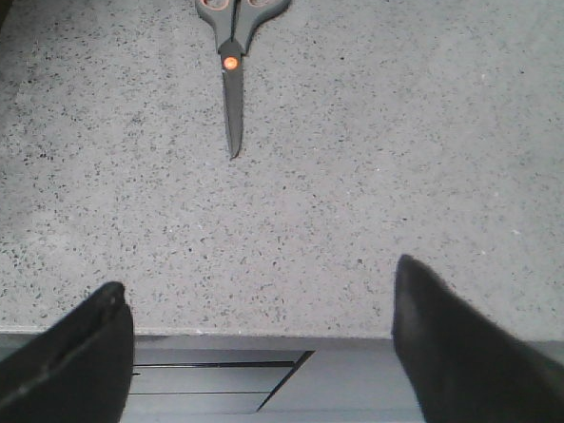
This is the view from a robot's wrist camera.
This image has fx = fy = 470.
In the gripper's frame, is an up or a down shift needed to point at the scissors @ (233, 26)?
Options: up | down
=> up
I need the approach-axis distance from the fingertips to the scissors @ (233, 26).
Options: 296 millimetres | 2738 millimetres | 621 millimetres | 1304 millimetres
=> 296 millimetres
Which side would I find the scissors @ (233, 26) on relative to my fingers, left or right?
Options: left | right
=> left
